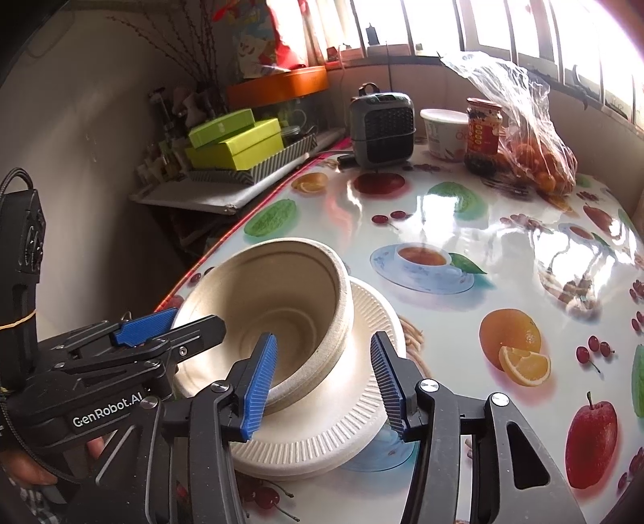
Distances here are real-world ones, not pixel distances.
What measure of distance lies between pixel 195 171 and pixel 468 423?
754 mm

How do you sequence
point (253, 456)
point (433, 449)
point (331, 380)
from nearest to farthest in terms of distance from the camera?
point (433, 449) < point (253, 456) < point (331, 380)

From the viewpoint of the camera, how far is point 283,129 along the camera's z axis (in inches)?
21.82

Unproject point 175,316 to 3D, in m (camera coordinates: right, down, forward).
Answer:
(-0.114, 0.033, 0.168)

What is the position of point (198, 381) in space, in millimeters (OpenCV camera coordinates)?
(-79, 69, 136)

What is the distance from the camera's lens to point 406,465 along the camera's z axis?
121 mm

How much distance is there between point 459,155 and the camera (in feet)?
1.244

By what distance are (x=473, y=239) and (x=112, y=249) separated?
1.137 m

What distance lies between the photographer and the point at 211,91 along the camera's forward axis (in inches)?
24.88

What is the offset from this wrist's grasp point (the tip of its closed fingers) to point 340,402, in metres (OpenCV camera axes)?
(0.011, 0.045, 0.014)

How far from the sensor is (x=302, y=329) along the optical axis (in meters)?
0.175

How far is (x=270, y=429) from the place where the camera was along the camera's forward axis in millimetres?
140

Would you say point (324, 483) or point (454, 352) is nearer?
point (324, 483)

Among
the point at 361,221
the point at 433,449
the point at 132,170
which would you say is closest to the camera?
the point at 433,449

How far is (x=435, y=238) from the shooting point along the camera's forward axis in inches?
10.22

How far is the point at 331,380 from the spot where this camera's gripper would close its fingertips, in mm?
48

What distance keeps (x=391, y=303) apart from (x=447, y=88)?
0.614 meters

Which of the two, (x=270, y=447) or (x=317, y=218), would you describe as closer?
(x=270, y=447)

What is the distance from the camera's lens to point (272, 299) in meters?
0.191

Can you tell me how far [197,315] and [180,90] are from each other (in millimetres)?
1001

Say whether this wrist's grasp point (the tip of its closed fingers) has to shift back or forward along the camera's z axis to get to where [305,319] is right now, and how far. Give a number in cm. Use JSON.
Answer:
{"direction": "forward", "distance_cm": 4.9}

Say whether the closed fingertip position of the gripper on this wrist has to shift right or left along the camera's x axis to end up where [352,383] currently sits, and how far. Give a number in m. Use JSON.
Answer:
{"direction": "right", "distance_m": 0.020}

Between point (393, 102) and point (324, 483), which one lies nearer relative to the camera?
point (324, 483)

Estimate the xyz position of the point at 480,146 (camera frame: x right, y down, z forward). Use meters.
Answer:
(0.266, -0.213, 0.310)

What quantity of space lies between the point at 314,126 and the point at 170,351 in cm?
70.5

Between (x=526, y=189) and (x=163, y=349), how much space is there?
506mm

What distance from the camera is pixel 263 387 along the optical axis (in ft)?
0.289
